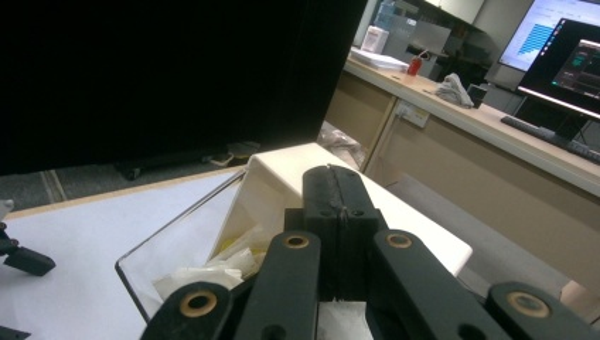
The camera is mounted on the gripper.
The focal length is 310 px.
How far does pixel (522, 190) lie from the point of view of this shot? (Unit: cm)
Approximately 125.9 centimetres

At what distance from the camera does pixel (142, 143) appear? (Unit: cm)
Approximately 132.3 centimetres

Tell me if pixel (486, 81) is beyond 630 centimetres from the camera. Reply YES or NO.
NO

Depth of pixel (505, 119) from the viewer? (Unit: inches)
Approximately 57.7 inches

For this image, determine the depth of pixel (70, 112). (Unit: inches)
Approximately 42.9 inches

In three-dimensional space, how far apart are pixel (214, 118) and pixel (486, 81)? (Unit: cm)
Approximately 380.9 centimetres

